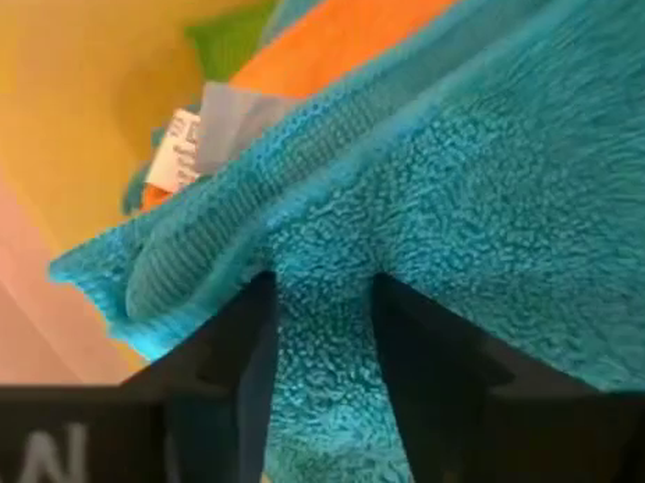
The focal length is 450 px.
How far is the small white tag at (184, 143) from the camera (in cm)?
11.1
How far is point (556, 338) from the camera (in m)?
0.11
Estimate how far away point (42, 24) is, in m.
0.17
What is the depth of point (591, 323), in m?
0.11
